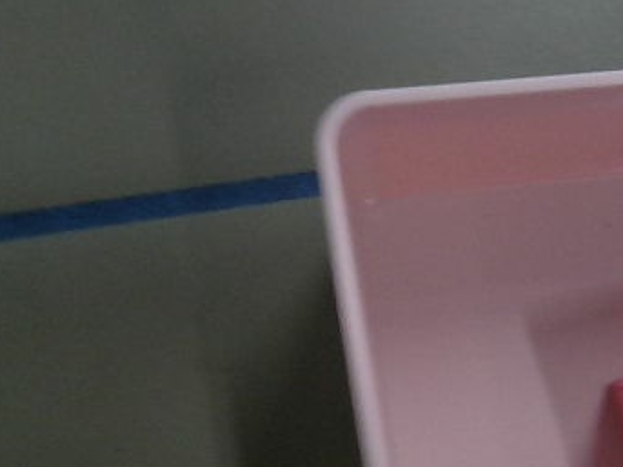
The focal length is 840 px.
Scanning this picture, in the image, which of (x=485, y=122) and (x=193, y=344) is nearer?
(x=485, y=122)

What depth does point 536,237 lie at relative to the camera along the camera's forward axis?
0.322 m

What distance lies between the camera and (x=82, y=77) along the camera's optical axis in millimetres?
339

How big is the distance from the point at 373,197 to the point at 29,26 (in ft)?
0.481

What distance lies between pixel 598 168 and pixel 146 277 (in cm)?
17.6

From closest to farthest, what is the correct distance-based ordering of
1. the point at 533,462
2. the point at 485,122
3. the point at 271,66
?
the point at 485,122
the point at 533,462
the point at 271,66

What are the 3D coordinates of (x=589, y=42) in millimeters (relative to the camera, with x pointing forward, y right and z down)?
(333, 111, -77)

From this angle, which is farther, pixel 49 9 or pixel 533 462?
pixel 49 9

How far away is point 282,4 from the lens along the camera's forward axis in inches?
13.39

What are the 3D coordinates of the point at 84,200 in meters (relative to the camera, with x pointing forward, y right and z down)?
(0.332, -0.085, -0.012)

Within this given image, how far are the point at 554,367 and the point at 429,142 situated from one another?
11.0cm

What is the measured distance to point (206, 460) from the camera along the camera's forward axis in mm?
316

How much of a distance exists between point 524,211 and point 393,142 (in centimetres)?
8.8

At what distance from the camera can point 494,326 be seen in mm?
318

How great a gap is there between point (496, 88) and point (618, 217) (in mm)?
125

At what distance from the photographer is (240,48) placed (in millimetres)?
338

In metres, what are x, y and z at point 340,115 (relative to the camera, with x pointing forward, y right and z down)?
(0.226, 0.008, -0.031)

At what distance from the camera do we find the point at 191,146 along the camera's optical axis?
0.333m

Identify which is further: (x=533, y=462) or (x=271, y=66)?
(x=271, y=66)

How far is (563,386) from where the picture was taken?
31.3cm

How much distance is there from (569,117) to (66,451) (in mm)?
215

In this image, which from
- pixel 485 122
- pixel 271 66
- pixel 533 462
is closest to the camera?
pixel 485 122

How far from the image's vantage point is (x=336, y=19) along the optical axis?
1.111ft
